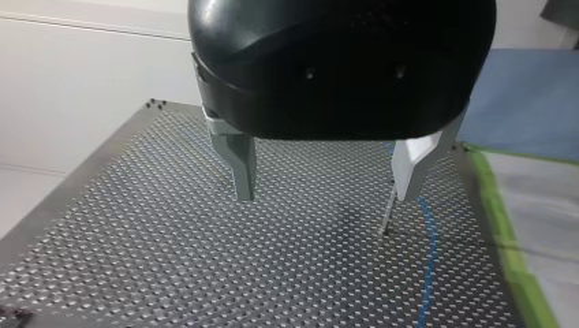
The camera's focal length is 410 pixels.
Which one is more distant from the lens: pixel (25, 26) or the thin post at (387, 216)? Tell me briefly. Pixel (25, 26) lies farther out.
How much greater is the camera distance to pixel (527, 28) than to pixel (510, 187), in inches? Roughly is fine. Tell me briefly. Looks like 22 inches.
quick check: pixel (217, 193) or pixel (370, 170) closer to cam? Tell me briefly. Looks like pixel (217, 193).
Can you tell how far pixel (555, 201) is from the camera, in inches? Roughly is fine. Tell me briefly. The camera is 35 inches from pixel (555, 201).
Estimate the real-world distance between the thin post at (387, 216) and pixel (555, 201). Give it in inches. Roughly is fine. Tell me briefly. It comes to 17 inches.
